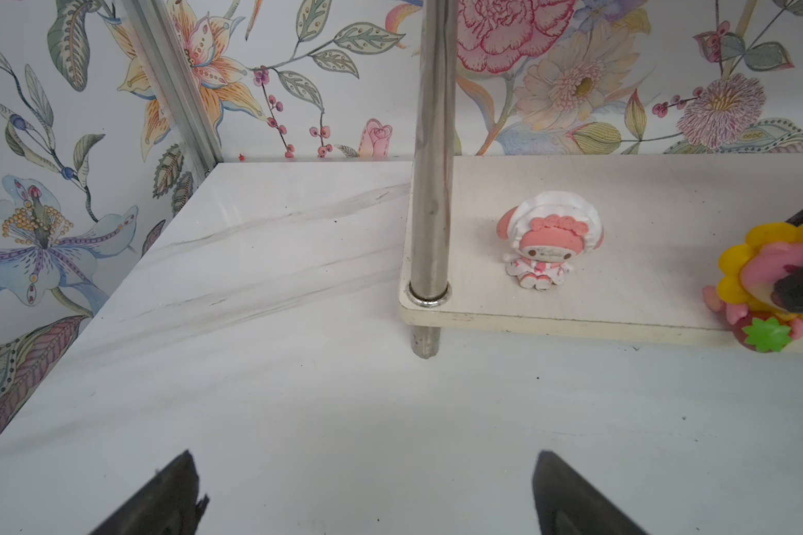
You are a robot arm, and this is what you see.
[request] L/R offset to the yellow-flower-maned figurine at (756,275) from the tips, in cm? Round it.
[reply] 20 cm right.
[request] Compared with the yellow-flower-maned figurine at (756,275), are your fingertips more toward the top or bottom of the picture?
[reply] Bottom.
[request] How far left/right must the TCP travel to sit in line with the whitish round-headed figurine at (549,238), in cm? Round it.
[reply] 11 cm right.
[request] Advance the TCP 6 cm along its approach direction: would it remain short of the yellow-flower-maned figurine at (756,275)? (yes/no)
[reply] Yes.
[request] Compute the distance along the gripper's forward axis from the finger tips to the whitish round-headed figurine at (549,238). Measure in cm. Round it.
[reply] 13 cm.
